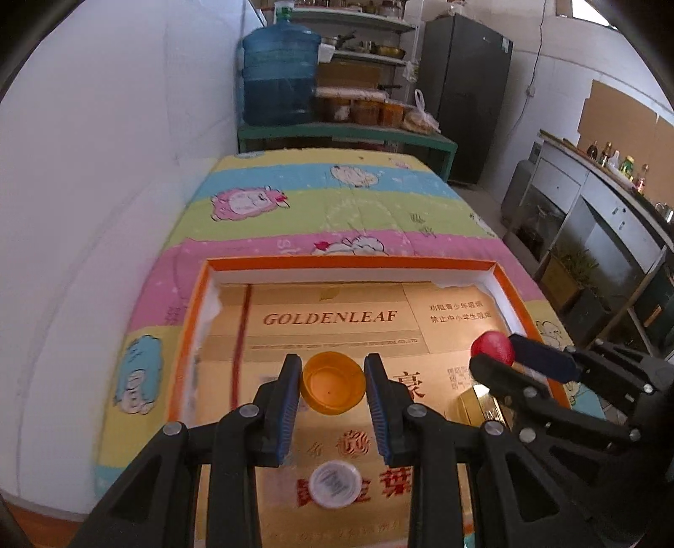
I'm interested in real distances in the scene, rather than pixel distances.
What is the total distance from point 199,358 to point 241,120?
87.4 centimetres

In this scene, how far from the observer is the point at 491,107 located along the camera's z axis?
1333 mm

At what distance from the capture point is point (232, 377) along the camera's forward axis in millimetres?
167

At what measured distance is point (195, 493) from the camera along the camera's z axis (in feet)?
0.177

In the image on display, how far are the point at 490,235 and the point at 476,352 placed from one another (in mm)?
305

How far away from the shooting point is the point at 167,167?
0.278 m

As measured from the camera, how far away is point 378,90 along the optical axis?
0.736 m

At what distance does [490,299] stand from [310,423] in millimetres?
220

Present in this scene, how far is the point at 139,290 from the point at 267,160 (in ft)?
1.284

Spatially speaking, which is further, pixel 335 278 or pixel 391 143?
pixel 391 143

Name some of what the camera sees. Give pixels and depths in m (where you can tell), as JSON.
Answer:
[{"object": "tray", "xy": [346, 264], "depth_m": 0.232}, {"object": "orange cap", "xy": [333, 382], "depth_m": 0.115}, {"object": "white cap", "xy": [335, 484], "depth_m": 0.122}, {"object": "cloth", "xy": [337, 211], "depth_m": 0.344}, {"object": "water jug", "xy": [280, 78]}]

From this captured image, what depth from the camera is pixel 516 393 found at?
0.093 metres

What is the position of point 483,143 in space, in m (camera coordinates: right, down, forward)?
(1.226, -1.229, 1.589)

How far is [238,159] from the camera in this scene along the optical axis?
502 mm

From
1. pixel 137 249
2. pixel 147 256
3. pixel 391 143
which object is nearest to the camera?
pixel 137 249

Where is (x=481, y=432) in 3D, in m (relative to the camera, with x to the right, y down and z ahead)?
(0.047, 0.044, 0.064)

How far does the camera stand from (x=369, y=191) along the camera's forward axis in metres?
0.403

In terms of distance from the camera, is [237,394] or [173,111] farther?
[173,111]
